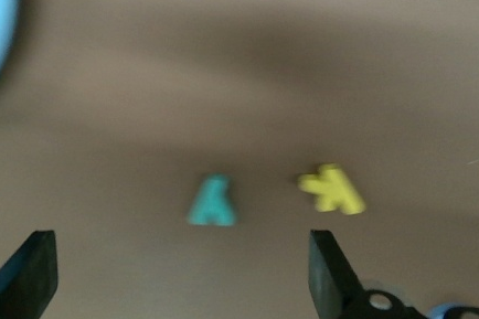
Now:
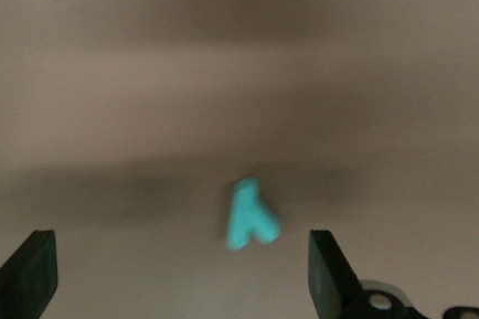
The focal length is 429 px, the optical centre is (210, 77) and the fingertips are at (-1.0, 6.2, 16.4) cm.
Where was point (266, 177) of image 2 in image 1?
[236, 177]
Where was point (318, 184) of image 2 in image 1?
[273, 191]
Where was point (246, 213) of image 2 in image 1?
[211, 200]
